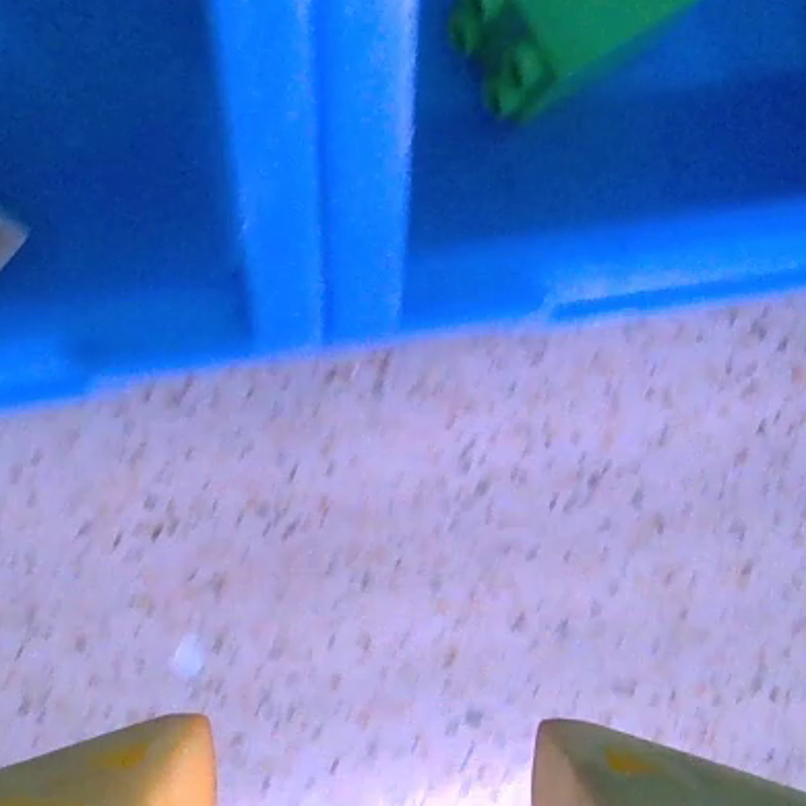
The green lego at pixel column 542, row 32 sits 5.7 inches from the gripper's fingertips.
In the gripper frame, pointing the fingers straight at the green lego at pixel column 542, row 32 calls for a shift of 1.3 inches to the right and 3.1 inches up.
